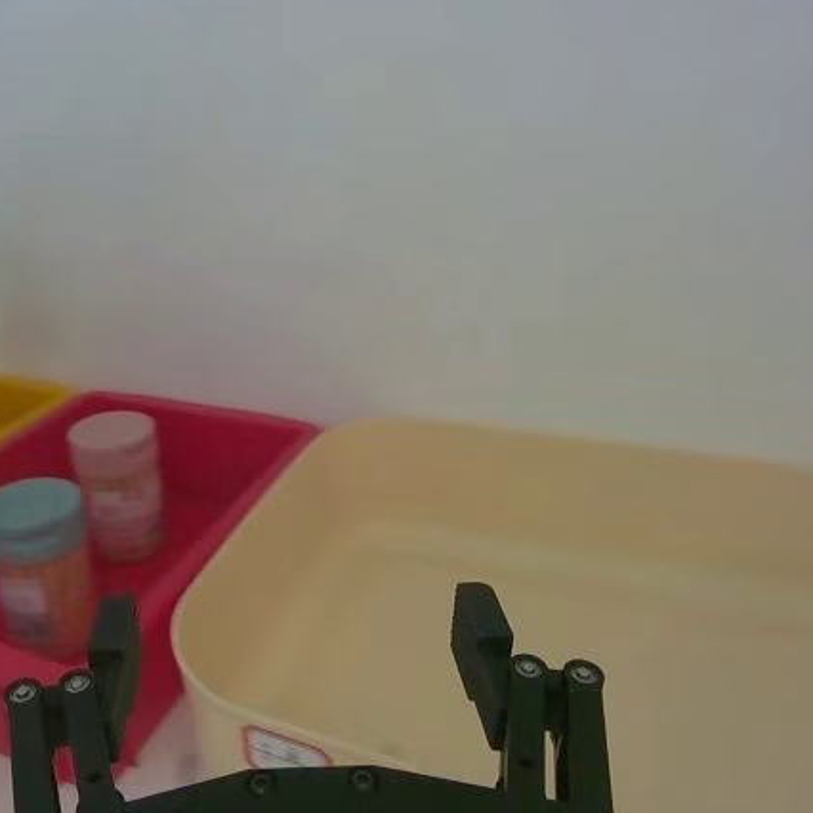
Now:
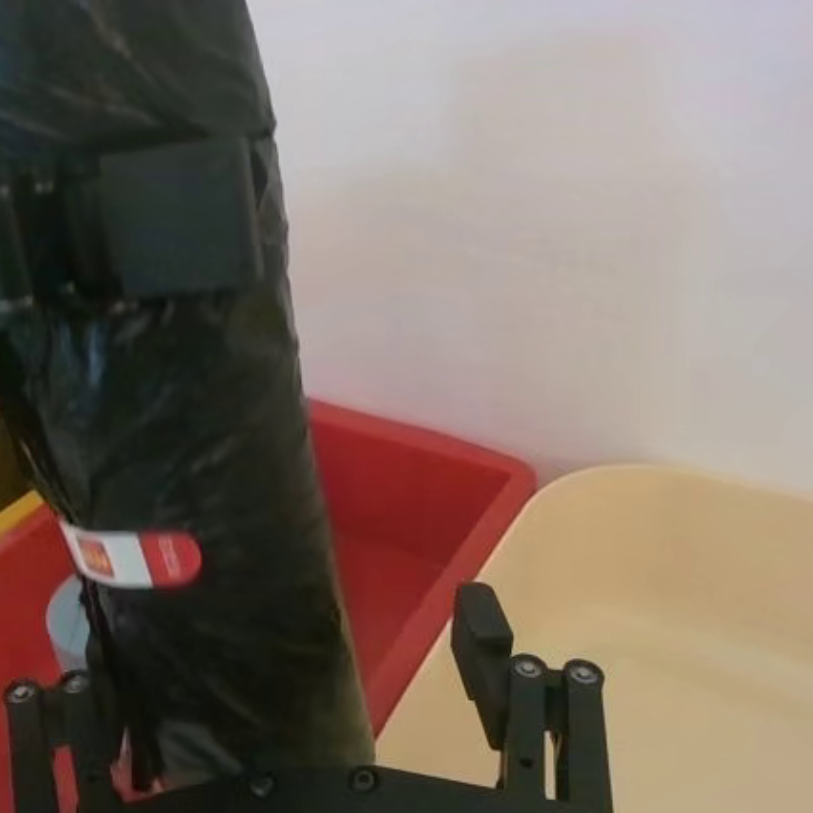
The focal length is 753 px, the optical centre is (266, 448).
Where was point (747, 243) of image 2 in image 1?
[428, 265]
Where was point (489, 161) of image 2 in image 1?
[276, 219]
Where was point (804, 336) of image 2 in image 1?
[467, 321]
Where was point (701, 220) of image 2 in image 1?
[401, 252]
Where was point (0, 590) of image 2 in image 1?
out of view
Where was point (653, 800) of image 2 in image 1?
[407, 626]
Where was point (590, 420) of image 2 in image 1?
[356, 392]
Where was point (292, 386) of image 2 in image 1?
moved
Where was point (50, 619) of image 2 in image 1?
out of view
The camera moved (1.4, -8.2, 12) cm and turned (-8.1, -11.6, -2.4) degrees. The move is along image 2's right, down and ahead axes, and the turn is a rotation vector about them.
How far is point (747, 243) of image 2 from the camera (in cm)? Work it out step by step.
Same point in image 1: (428, 265)
Lens distortion: small
Corrected for the turn = (428, 265) rotated by (8.1, 11.6, 2.4) degrees = (621, 141)
Parallax in x = 621 - 747 = -126 px
Pixels from centre = 621 - 266 = 355 px
Depth = (focal length * move right - pixels from centre * move ahead) / parallax = (753 * 1.4 - 355 * 12) / (-126) = (1054.2 - 4260) / (-126) = -3205.8 / (-126) = 25.4 cm
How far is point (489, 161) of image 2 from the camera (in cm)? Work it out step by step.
Same point in image 1: (276, 219)
Lens distortion: small
Corrected for the turn = (276, 219) rotated by (8.1, 11.6, 2.4) degrees = (449, 93)
Parallax in y = 93 - 161 = -68 px
Pixels from centre = 93 - 448 = -355 px
Depth = (focal length * move down - pixels from centre * move ahead) / parallax = (753 * (-8.2) - (-355) * 12) / (-68) = (-6174.6 - (-4260)) / (-68) = -1914.6 / (-68) = 28.2 cm
